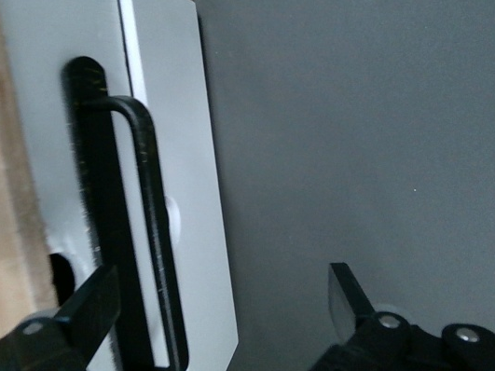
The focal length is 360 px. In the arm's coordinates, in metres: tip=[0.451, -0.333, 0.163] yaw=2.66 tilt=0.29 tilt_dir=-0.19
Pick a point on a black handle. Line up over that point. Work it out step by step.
Black handle: at (89, 101)
Where the gripper would land: (288, 187)
Gap right in the image ≈ -0.073 m
Gap up in the image ≈ 0.085 m
Image right, in the arm's axes = (cos(yaw), sin(yaw)) = (cos(2.66), sin(2.66)) = (-0.886, 0.463)
Image up, in the arm's axes = (-sin(yaw), cos(yaw)) = (-0.463, -0.886)
Move = gap right × image right + gap up × image up = -0.073 × (-0.886, 0.463) + 0.085 × (-0.463, -0.886) = (0.025, -0.109) m
New position = tip + move = (0.451, -0.333) + (0.025, -0.109) = (0.476, -0.442) m
Distance to move = √(0.025² + (-0.109)²) = 0.112 m
Lined up already (within 0.02 m)? 0.112 ≥ 0.02, so no
